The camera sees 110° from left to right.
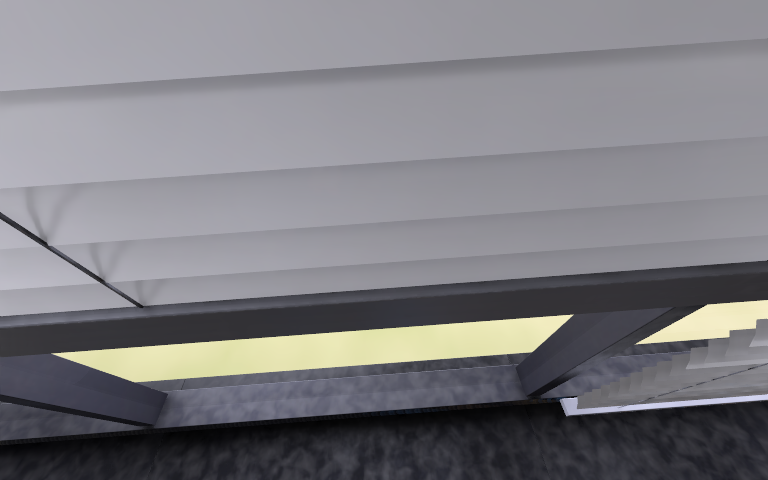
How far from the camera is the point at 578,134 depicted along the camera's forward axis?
0.12 m

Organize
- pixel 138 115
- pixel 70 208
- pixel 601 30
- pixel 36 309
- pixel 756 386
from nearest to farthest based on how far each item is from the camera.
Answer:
pixel 601 30 < pixel 138 115 < pixel 70 208 < pixel 36 309 < pixel 756 386

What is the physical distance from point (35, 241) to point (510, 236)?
0.894 feet

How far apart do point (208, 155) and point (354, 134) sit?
2.58 inches

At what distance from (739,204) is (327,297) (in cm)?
28.2

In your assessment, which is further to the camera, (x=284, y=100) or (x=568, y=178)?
(x=568, y=178)

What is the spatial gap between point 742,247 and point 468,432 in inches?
41.53

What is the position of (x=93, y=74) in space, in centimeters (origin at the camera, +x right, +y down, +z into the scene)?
(-10.0, -5.7, 9.3)

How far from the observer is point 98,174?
0.400 feet

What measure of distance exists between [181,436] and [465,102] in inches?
56.99

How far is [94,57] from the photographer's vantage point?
0.09 metres

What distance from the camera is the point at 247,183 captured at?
14.3 centimetres

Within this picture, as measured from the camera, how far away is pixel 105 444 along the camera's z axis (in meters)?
1.01

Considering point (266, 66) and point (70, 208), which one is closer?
point (266, 66)

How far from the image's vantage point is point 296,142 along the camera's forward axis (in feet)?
0.39

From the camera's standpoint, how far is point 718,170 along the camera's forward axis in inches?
5.82

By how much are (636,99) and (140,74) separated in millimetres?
195

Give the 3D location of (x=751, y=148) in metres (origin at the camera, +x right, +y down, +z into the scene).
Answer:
(0.197, -0.049, 0.145)

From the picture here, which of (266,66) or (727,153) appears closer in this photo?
(266,66)

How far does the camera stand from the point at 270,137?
118 millimetres

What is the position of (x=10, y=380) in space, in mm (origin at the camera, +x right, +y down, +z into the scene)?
(-833, 313, 603)

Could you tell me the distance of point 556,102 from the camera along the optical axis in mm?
116

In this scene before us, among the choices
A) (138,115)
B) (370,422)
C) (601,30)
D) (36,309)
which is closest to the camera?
(601,30)
